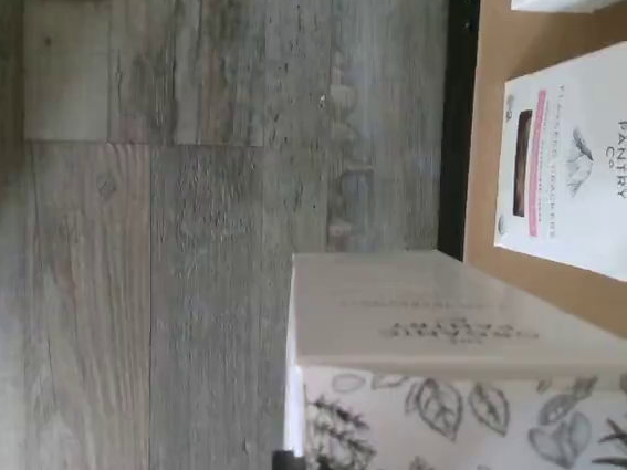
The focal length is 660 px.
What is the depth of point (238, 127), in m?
0.534
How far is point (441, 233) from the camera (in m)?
0.558
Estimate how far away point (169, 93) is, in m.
0.526
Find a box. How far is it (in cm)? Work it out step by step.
Position in the image: (562, 186)
Opposite edges: (560, 64), (560, 262)
Size in pixels = 262 - 64 = 198 px
Physical size ≈ 11.8 cm
Distance from the camera = focal length · physical size / size in pixels = 660 · 11.8 / 198 = 39.3 cm
